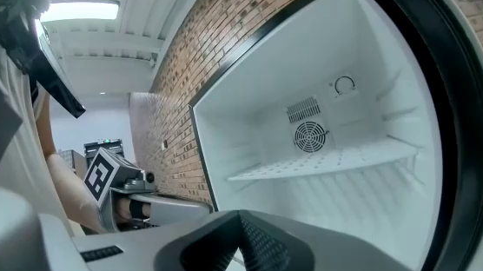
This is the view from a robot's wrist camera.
The round fan is approximately 80 millimetres in width.
